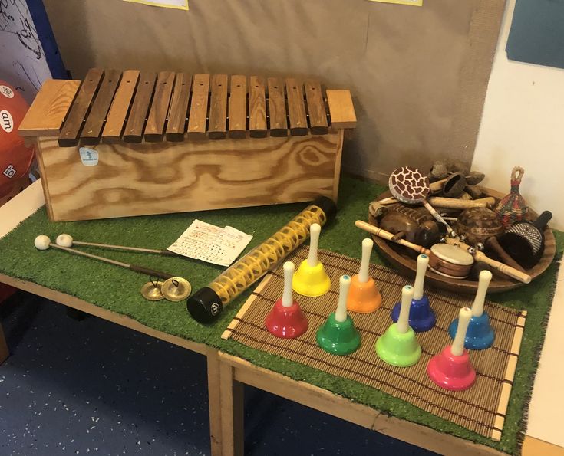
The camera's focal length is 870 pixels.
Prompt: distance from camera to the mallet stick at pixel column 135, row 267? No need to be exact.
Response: 6 feet

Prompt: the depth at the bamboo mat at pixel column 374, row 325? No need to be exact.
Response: 5 feet

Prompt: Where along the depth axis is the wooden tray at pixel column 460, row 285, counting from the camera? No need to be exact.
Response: 5 feet

